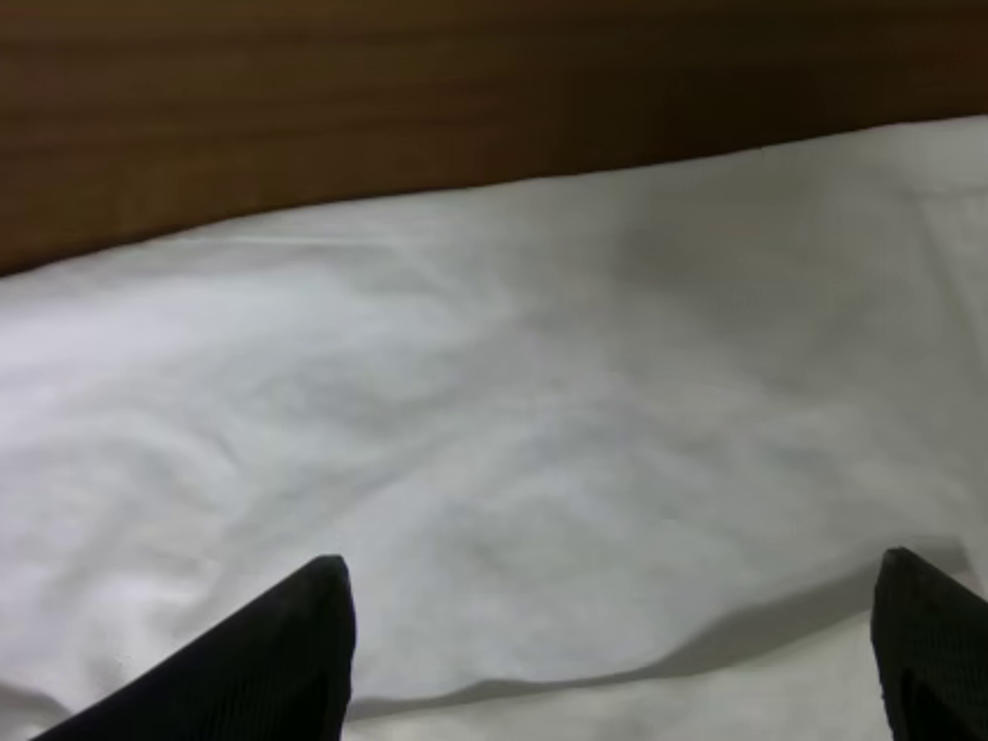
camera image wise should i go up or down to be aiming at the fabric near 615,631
down
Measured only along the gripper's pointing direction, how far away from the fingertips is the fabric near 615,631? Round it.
3 inches
